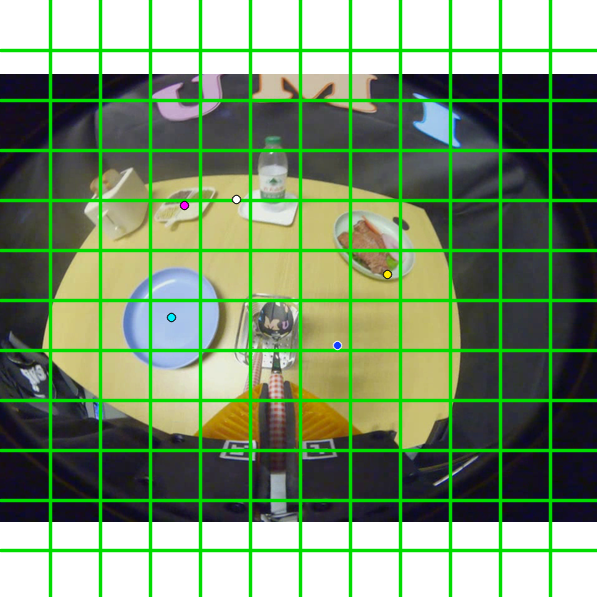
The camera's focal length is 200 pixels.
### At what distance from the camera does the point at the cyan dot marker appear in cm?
33.3

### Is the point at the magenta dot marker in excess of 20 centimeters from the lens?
yes

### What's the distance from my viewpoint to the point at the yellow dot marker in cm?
39.3

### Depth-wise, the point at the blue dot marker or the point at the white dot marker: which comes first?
point at the blue dot marker

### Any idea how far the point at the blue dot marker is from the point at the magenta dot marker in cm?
54.5

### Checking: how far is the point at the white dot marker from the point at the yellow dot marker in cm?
43.9

